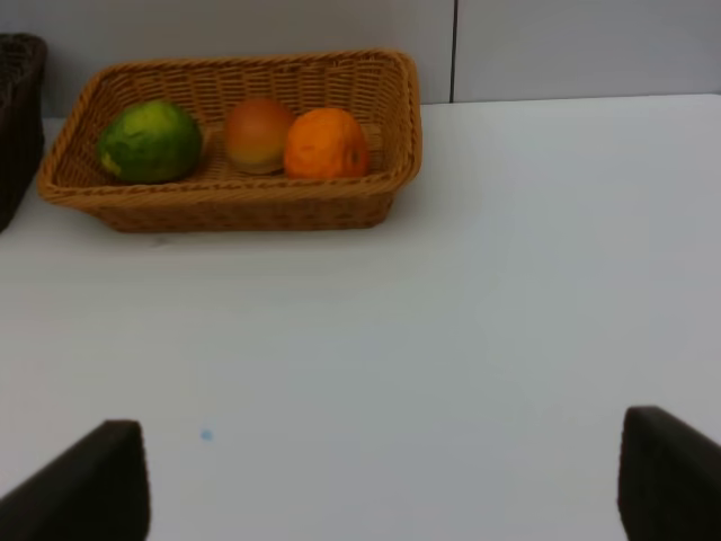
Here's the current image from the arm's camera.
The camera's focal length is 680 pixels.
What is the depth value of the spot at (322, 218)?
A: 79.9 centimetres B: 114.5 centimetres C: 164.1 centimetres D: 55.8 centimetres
D
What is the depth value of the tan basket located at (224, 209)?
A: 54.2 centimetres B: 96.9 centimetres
A
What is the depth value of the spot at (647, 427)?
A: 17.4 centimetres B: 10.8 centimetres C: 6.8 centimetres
B
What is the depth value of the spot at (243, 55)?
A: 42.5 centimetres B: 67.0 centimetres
B
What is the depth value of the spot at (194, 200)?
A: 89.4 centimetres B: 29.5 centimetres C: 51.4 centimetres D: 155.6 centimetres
C
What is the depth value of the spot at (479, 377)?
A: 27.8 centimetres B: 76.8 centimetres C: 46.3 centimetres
C
